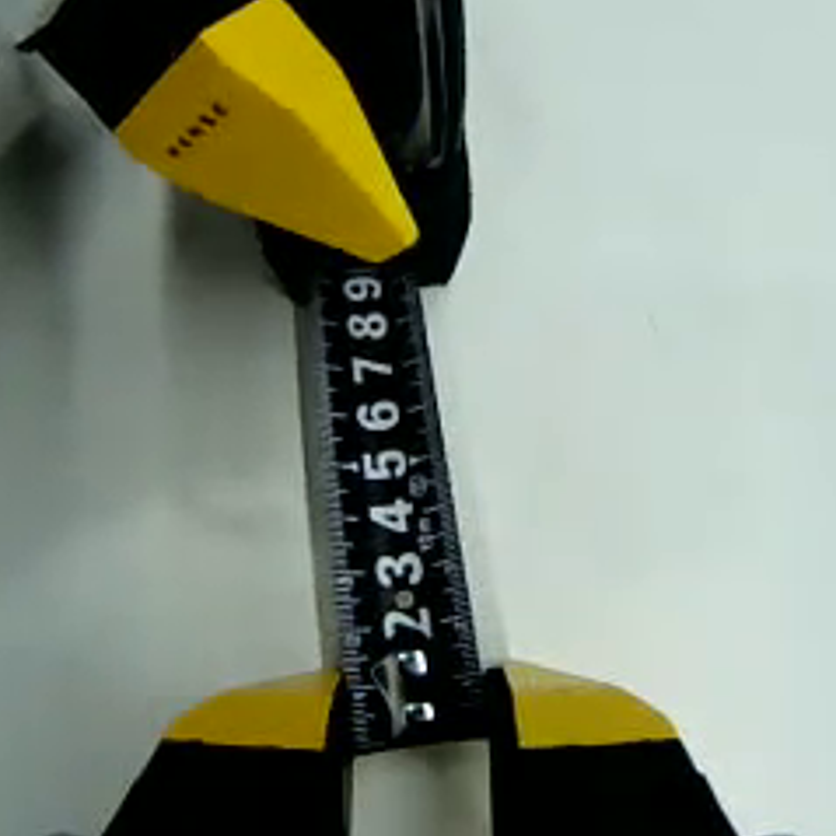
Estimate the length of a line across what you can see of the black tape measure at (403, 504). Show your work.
True size ≈ 2.5 cm
Opposite edges: (323, 517), (454, 497)
Size in the image = √((454 − 323)² + (517 − 497)²) = 133 px
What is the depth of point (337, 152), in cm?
10.8
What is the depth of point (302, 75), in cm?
10.4
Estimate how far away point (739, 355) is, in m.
0.157
